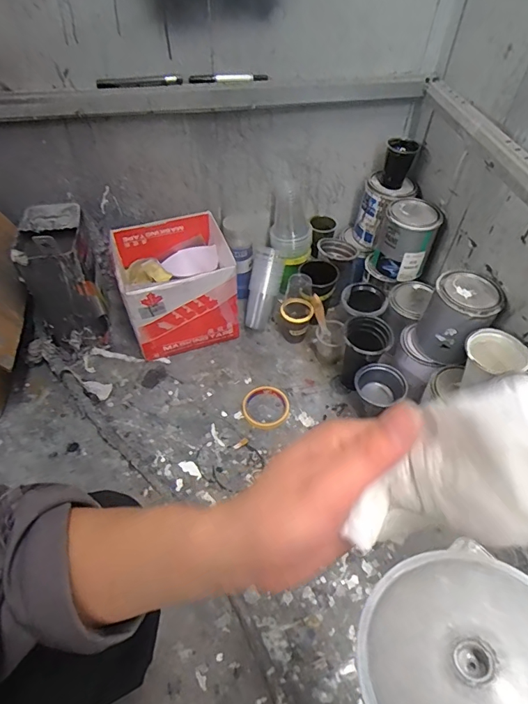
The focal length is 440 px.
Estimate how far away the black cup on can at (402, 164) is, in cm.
90.8
